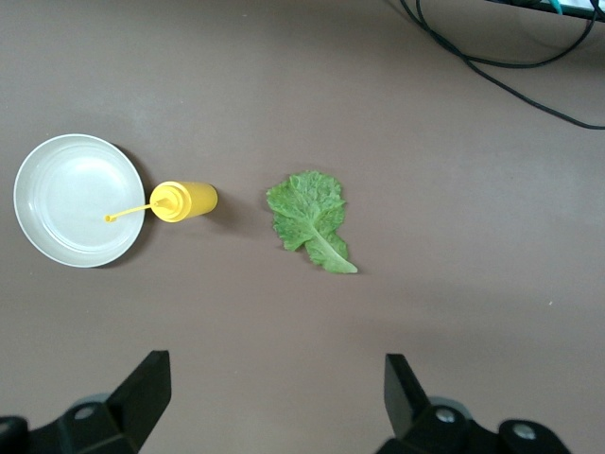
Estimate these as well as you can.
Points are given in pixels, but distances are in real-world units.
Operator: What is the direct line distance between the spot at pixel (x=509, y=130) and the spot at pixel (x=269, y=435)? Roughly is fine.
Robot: 61 centimeters
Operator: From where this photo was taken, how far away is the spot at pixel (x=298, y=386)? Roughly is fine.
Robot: 59 centimeters
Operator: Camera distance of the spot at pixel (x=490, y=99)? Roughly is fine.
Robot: 54 centimeters
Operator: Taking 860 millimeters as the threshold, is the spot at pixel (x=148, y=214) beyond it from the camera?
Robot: nope
